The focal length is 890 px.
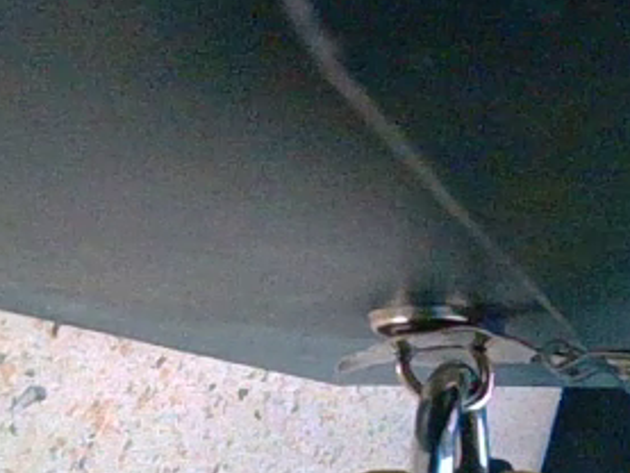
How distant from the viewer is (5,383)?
14.9cm

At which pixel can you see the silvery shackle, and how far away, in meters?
[440,426], 0.081 meters

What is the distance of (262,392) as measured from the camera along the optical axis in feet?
0.746

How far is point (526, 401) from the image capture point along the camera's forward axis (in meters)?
0.539

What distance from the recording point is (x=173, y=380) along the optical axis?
191 mm

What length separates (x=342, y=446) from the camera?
284 millimetres
